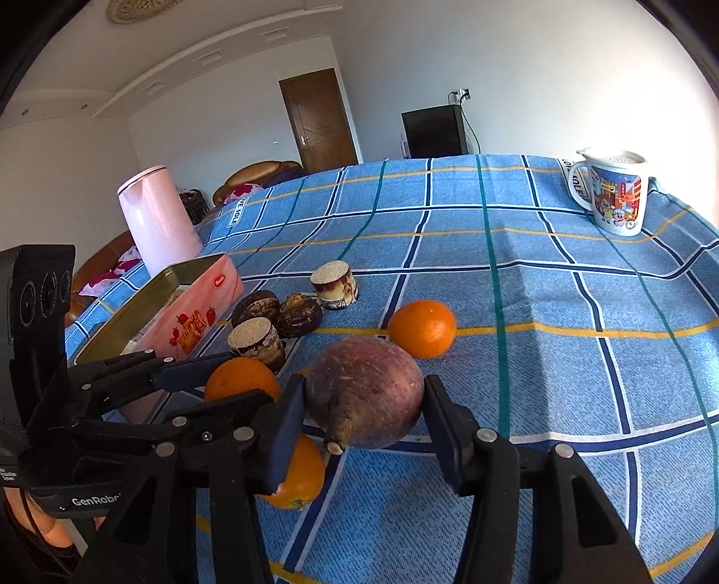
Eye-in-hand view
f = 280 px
| depth at pixel 569,278 (centimetres) | 18.0 |
| pixel 168,504 z-depth (centimetres) | 4.1 |
| pixel 481,221 depth (centimetres) | 29.5 |
| closer one (pixel 283,514, pixel 588,297) | pixel 283,514 |
